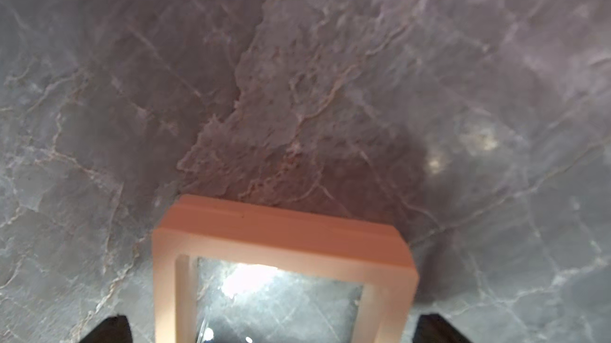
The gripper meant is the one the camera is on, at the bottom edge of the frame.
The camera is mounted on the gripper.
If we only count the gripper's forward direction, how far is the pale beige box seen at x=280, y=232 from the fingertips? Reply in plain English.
0.7 cm more.
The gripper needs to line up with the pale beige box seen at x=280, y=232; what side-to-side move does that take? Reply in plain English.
For the pale beige box seen at x=280, y=232: 0.3 cm right.
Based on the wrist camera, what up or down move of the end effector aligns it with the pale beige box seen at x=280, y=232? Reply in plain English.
The pale beige box seen at x=280, y=232 is 3.2 cm up.
